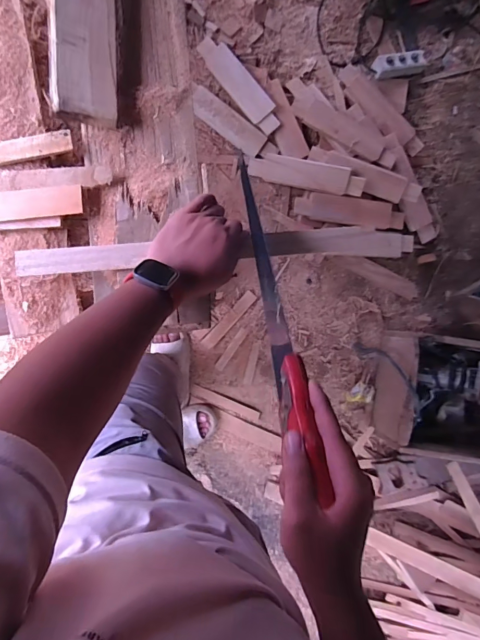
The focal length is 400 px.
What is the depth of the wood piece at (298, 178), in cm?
123.6
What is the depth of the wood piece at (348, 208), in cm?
125.7
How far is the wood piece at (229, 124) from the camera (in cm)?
124.5
